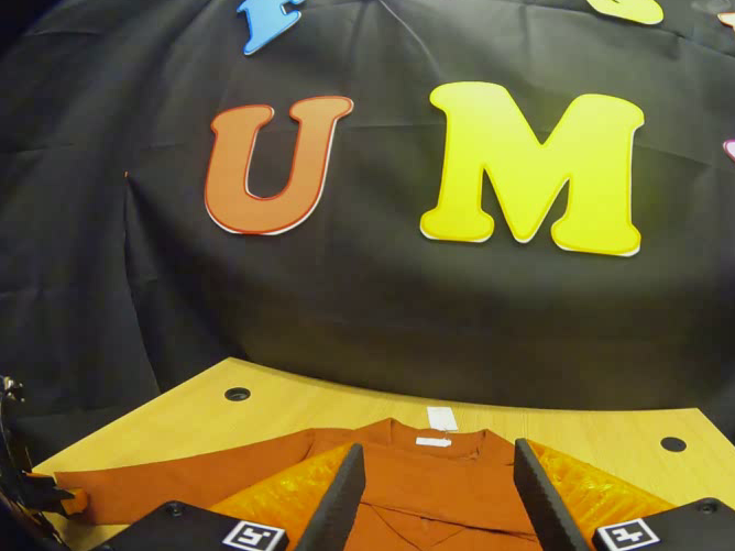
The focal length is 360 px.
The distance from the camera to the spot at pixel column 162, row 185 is 26.6 inches.
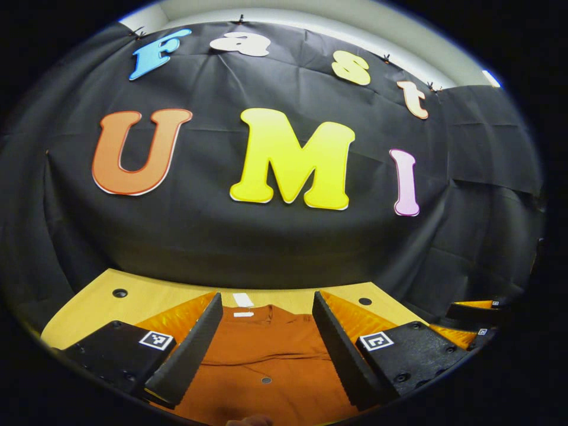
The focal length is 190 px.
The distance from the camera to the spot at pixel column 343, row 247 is 24.0 inches.
